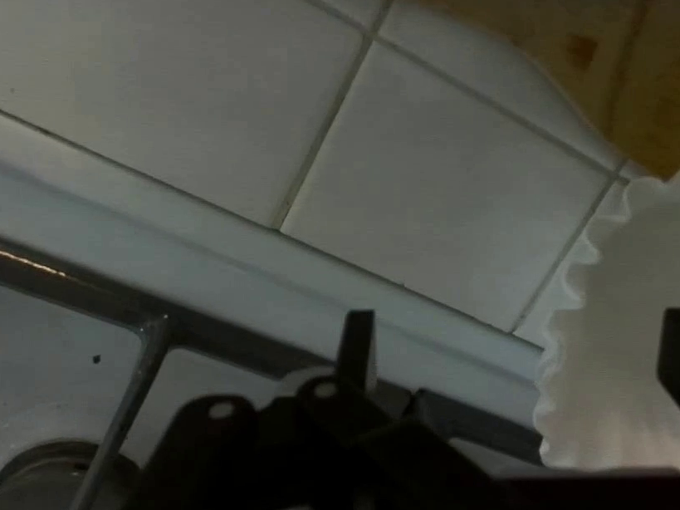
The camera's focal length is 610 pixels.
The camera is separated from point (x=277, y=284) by 255 millimetres.
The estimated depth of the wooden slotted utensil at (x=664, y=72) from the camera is 221 millimetres.
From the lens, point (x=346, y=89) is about 222 millimetres away.
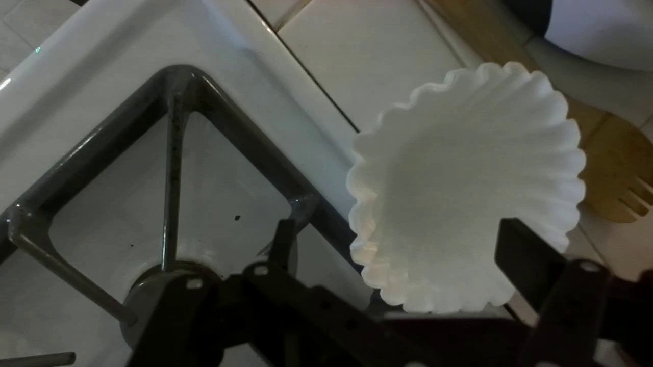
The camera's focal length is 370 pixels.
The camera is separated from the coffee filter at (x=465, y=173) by 263 millimetres.
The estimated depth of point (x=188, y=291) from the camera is 104 millimetres.
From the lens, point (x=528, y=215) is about 248 millimetres away.
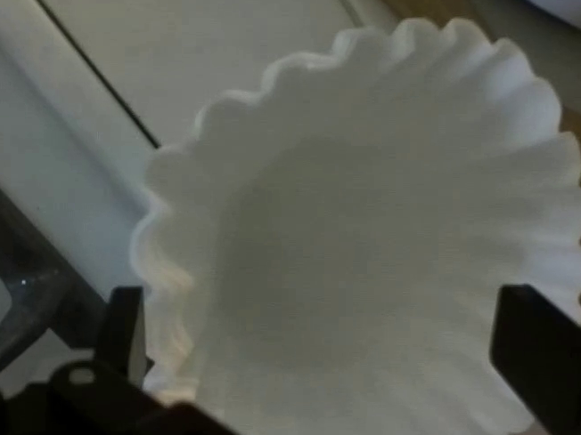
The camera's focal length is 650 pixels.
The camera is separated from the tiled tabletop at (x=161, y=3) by 201 millimetres.
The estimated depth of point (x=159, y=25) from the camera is 202 millimetres.
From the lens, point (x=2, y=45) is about 183 millimetres away.
